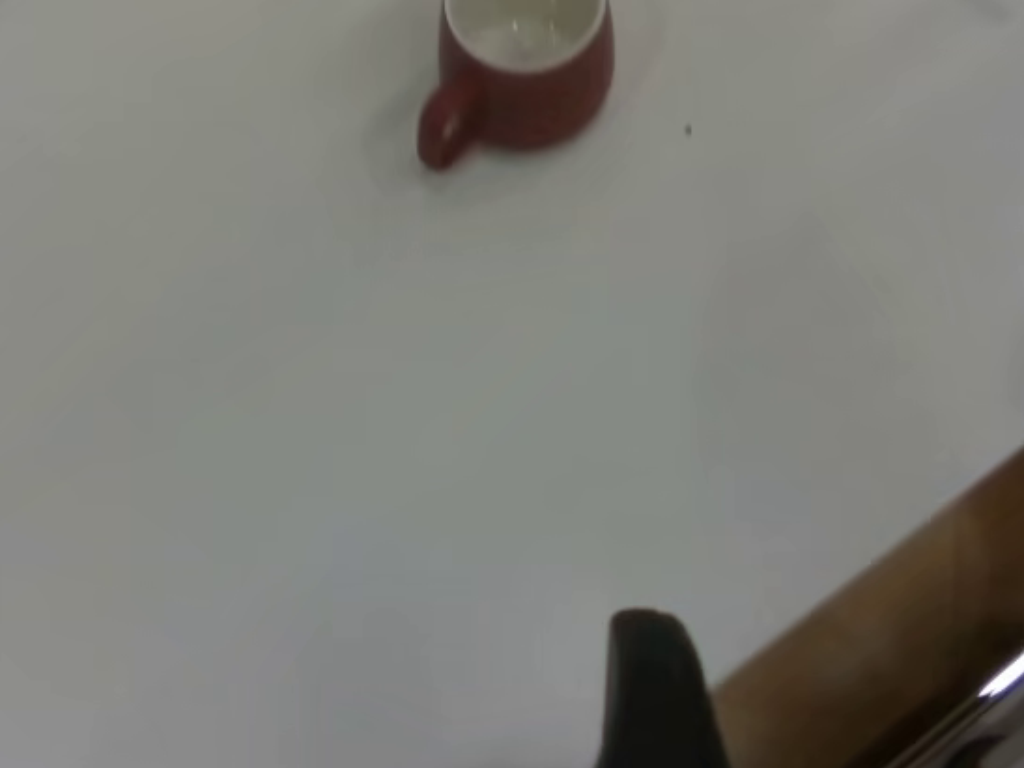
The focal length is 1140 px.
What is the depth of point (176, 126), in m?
0.652
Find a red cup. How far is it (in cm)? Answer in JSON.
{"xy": [524, 30], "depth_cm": 63.2}
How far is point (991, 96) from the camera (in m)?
0.625
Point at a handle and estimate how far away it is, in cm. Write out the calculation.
Position in the image: (455, 111)
Edge pixels: (424, 161), (479, 79)
Size in pixels = √((479 - 424)² + (161 - 79)²) = 99 px
True size ≈ 5.3 cm
Depth = focal length × true size / size in pixels = 1140 × 5.3 / 99 = 61.0 cm
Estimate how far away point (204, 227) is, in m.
0.638
